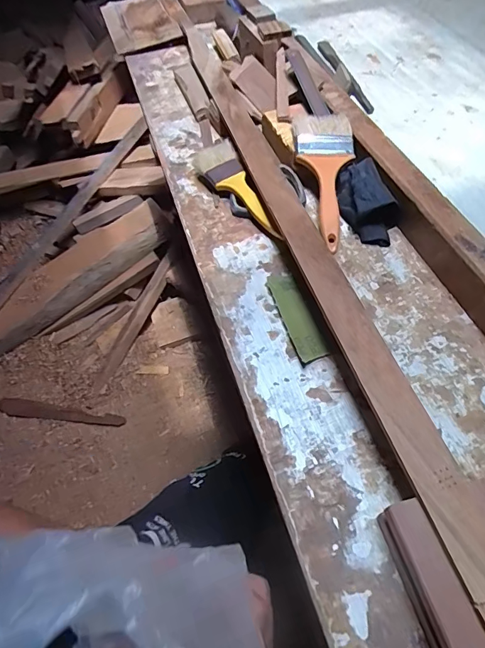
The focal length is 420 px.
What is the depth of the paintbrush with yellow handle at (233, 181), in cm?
51.4
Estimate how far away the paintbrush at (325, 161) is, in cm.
49.7
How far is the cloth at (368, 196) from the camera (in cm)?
48.1
